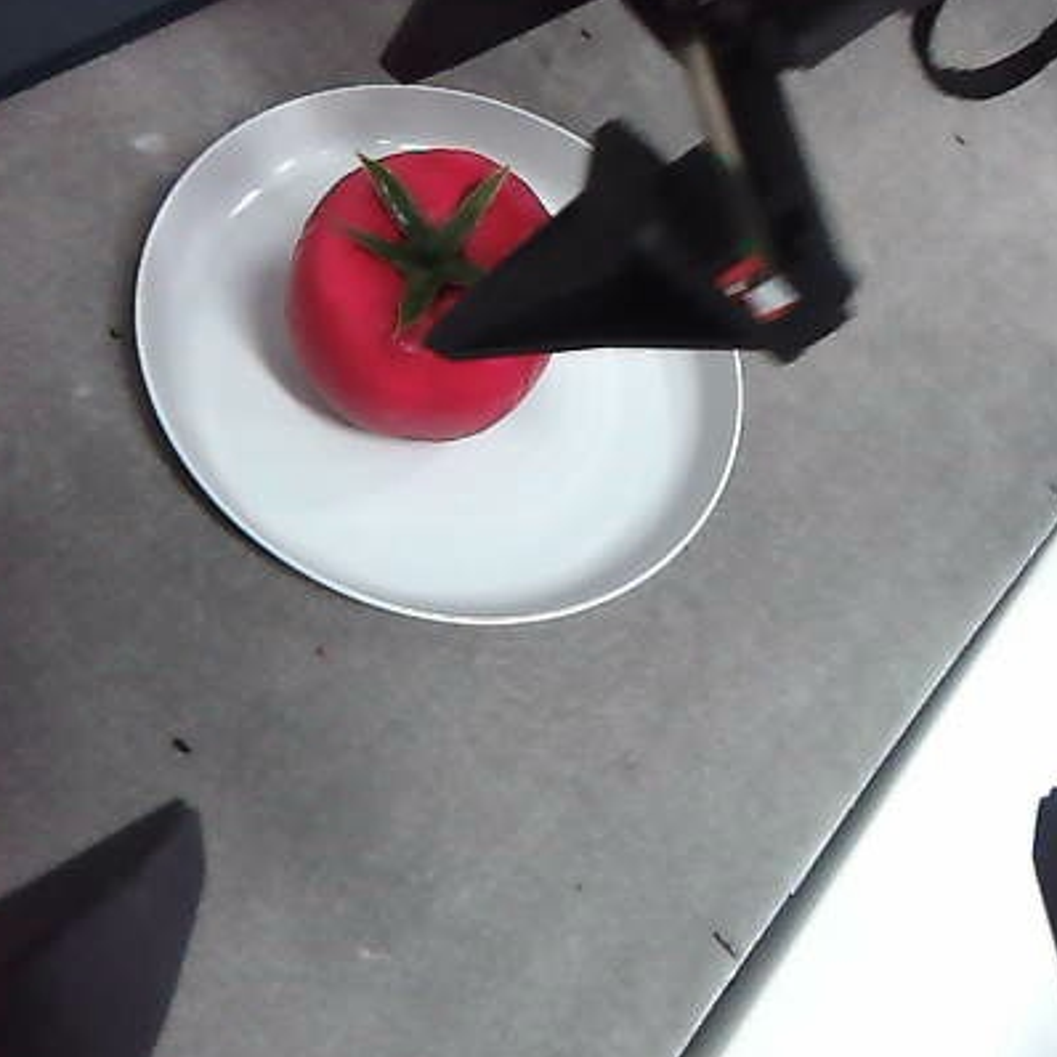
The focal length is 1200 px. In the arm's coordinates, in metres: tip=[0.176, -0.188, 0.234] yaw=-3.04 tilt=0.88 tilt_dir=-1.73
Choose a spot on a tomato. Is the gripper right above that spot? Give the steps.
Tomato: pixel (420, 298)
Spot straight below the gripper: (381, 1039)
Gap right in the picture: about -0.012 m (measured in the arm's xy plane; from this camera angle, the point appears right of the landing spot)
Gap up in the picture: about 0.183 m
Picture right, in the arm's axes = (cos(yaw), sin(yaw)) = (cos(-3.04), sin(-3.04)) = (-0.995, -0.101)
Picture up, in the arm's axes = (-sin(yaw), cos(yaw)) = (0.101, -0.995)
Move = gap right * picture right + gap up * picture up = -0.012 * (-0.995, -0.101) + 0.183 * (0.101, -0.995) = (0.030, -0.181) m
Target = tip + move = (0.176, -0.188) + (0.030, -0.181) = (0.206, -0.369) m
Length of the move = sqrt(0.030^2 + (-0.181)^2) = 0.183 m
Lined up (within 0.02 m)? 0.183 >= 0.02, so no
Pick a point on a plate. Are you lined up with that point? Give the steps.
Plate: pixel (527, 524)
Spot straight below the gripper: (381, 1039)
Gap right in the picture: about 0.030 m
Gap up in the picture: about 0.147 m
Picture right, in the arm's axes = (cos(yaw), sin(yaw)) = (cos(-3.04), sin(-3.04)) = (-0.995, -0.101)
Picture up, in the arm's axes = (-sin(yaw), cos(yaw)) = (0.101, -0.995)
Move = gap right * picture right + gap up * picture up = 0.030 * (-0.995, -0.101) + 0.147 * (0.101, -0.995) = (-0.015, -0.149) m
Target = tip + move = (0.176, -0.188) + (-0.015, -0.149) = (0.161, -0.337) m
Length of the move = sqrt((-0.015)^2 + (-0.149)^2) = 0.150 m
Lined up (within 0.02 m)? 0.150 >= 0.02, so no
